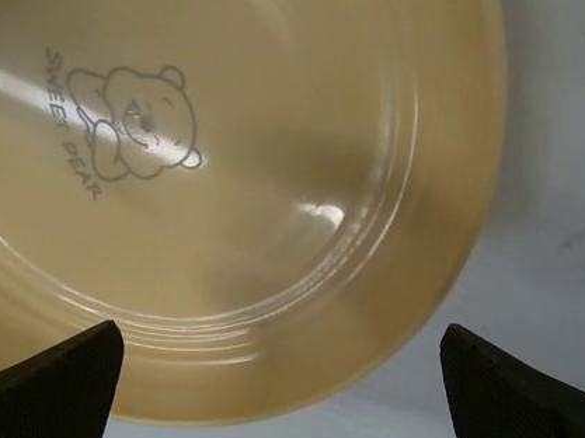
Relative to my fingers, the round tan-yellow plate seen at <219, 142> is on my left.
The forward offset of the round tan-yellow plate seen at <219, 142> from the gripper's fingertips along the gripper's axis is 4.9cm.
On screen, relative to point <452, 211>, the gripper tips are lower.
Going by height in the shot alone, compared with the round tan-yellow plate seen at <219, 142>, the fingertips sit lower.
